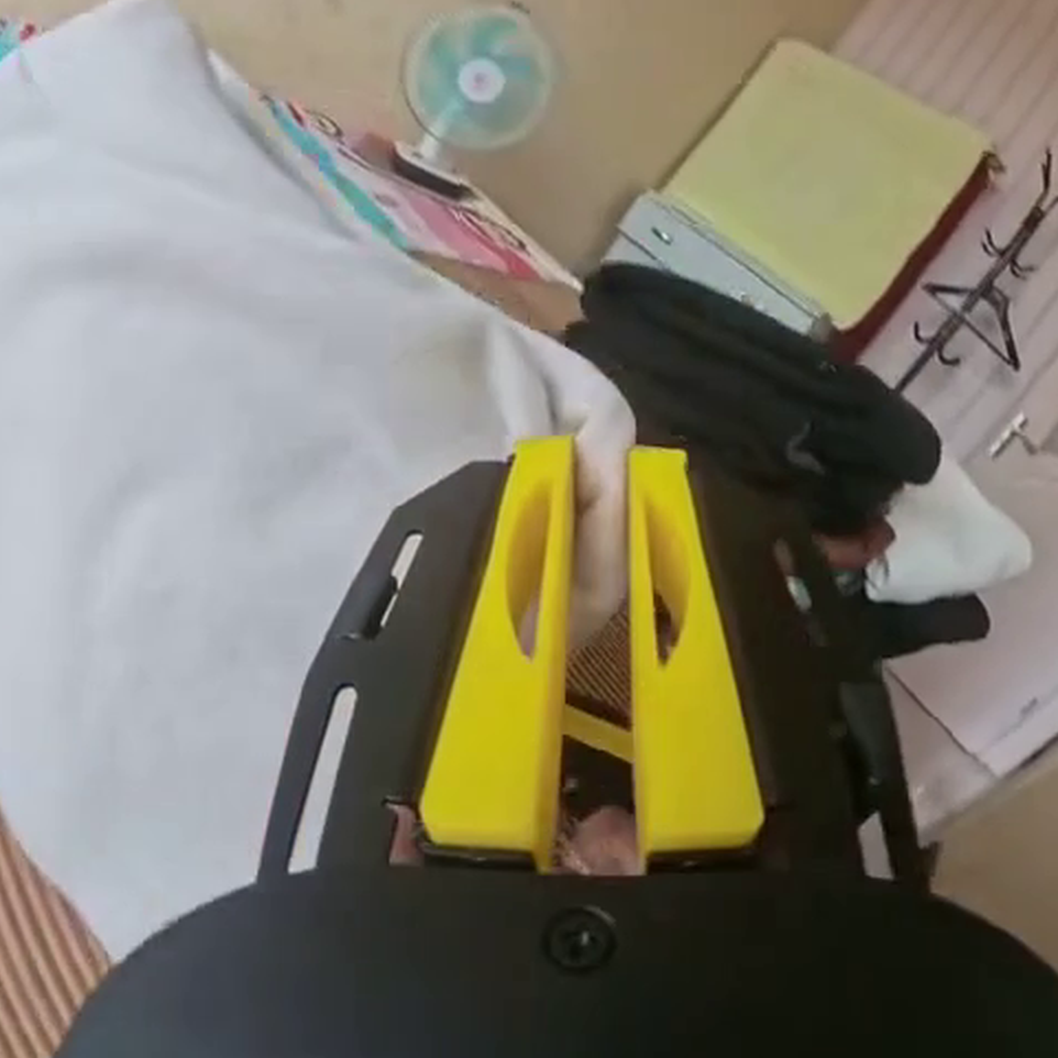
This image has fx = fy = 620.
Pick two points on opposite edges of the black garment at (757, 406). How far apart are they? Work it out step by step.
Physical size ≈ 37.6 cm
Endpoints: (584, 316), (906, 483)
Size in pixels = √((906 − 584)² + (483 − 316)²) = 363 px
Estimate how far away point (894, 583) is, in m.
0.662
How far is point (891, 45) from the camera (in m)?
2.498
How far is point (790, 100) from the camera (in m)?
2.323
